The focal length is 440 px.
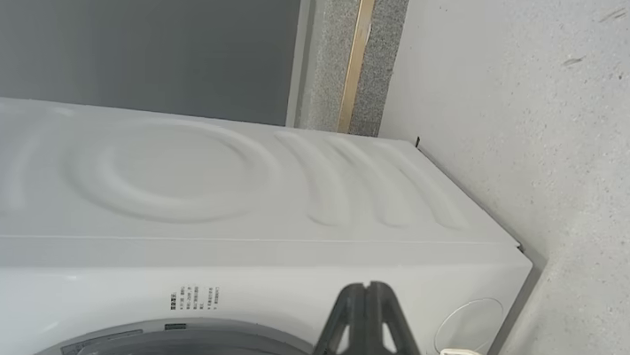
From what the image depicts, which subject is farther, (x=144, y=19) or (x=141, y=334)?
(x=144, y=19)

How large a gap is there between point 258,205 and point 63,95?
87.4cm

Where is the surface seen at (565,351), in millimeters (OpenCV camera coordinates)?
(322, 224, 508)

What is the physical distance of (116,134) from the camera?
624 mm

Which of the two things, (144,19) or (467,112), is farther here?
(144,19)

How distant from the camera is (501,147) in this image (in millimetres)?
685

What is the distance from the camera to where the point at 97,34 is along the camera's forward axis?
1150 mm

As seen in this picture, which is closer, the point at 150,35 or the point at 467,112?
the point at 467,112

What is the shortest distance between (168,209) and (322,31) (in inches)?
32.60

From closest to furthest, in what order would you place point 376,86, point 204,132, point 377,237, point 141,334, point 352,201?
point 141,334
point 377,237
point 352,201
point 204,132
point 376,86

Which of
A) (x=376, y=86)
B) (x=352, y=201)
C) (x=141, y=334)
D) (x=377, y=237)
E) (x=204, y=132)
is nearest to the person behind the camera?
(x=141, y=334)

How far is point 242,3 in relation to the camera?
1.199m

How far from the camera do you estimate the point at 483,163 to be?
72.5 cm

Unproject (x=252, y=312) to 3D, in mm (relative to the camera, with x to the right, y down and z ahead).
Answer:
(-70, 152, 485)

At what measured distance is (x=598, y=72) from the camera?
1.715 ft

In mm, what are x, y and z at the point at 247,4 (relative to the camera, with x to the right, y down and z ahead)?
(-170, -437, 1204)

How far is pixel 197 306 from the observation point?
46.7cm

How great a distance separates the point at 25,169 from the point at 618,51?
2.260ft

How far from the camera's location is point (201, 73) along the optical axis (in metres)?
1.239

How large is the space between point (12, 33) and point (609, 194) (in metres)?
1.258

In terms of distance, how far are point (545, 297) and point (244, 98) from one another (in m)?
0.975

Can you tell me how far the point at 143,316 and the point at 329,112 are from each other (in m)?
0.797

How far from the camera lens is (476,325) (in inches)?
23.07
